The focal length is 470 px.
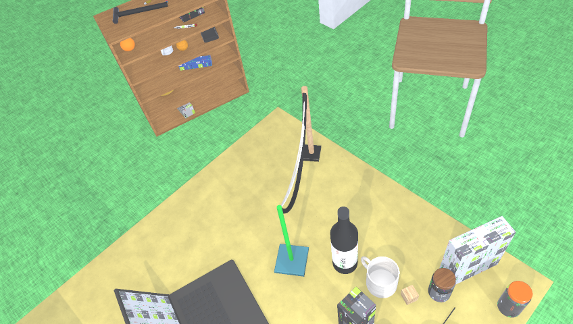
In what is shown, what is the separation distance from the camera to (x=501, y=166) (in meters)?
2.42

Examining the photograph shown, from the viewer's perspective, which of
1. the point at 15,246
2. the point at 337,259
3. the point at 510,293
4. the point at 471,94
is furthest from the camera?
the point at 15,246

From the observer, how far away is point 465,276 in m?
1.32

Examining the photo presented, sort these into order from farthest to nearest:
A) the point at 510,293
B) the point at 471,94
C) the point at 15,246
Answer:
the point at 15,246
the point at 471,94
the point at 510,293

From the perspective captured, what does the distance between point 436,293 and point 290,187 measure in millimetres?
495

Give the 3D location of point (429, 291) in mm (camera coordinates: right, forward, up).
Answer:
(402, 1318, -364)

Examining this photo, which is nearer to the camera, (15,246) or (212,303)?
(212,303)

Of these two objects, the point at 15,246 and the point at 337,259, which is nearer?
the point at 337,259

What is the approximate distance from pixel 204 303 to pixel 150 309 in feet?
0.53

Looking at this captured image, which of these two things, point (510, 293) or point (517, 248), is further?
point (517, 248)

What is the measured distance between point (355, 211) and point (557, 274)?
1.15m

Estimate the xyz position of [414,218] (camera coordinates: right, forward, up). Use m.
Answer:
(0.407, 1.487, -0.179)

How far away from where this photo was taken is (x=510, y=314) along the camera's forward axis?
4.117 ft

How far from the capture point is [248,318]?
134.2 centimetres

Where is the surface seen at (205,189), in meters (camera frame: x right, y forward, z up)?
(-0.284, 1.648, -0.096)

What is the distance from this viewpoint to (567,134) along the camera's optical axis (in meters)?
2.50

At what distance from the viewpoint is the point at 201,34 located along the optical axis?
264.8cm

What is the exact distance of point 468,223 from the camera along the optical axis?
2251mm

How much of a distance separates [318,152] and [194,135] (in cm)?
131.4

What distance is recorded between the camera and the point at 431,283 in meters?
1.28

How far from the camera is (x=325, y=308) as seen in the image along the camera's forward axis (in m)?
1.35

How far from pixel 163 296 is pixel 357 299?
0.59 m

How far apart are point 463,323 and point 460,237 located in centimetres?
25.4
